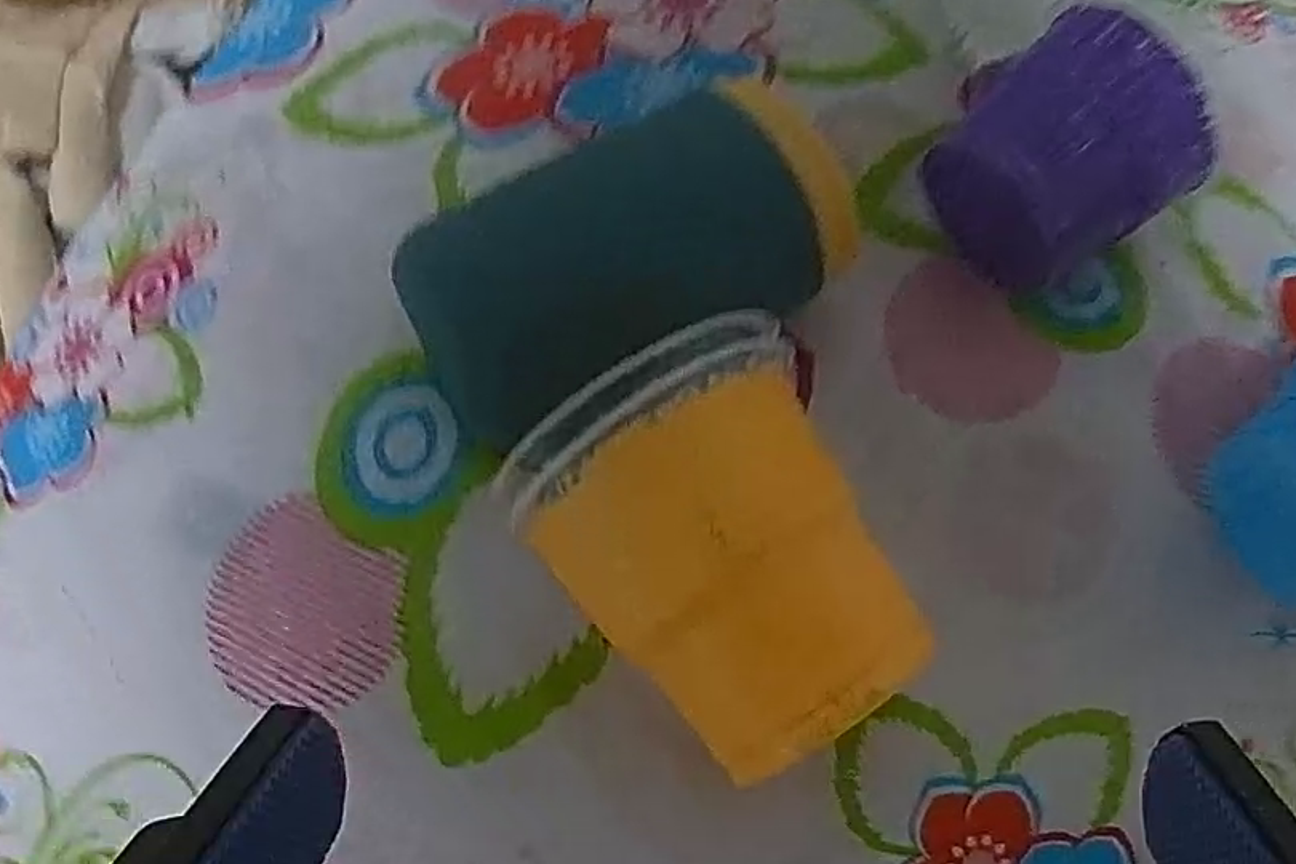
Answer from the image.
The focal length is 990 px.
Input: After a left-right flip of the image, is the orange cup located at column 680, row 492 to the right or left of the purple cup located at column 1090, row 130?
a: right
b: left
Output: a
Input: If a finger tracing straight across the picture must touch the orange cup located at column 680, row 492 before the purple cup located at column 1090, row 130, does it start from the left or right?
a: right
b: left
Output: b
